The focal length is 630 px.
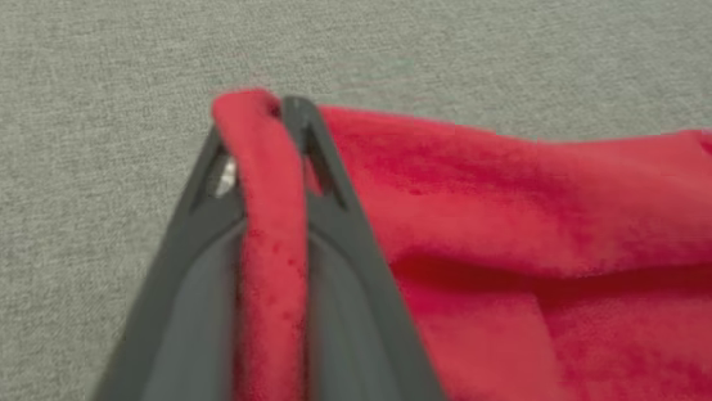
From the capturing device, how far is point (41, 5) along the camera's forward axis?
8.64 inches

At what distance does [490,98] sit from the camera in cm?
23.3

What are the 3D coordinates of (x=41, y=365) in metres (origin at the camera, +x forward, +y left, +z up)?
(0.148, 0.075, -0.040)

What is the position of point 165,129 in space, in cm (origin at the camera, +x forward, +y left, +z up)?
(19.4, 6.1, 2.2)

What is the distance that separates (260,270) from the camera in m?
0.07

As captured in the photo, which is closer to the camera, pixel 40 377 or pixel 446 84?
pixel 40 377

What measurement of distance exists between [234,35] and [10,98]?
0.275ft

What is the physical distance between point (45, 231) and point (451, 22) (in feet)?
0.57

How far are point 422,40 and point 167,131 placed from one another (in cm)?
10.9

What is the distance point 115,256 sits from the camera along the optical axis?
0.17 meters

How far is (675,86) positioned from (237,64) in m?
0.17

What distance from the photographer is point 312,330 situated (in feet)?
0.24

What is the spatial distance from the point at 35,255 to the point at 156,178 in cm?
4.0

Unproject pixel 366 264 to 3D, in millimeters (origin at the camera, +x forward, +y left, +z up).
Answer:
(76, -1, -7)

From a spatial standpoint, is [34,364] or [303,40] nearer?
[34,364]

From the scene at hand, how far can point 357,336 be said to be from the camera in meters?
0.07

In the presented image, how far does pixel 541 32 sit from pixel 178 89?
152 millimetres

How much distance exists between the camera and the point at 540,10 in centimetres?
27.5

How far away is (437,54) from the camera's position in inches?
9.55

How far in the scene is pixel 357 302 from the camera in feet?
0.23
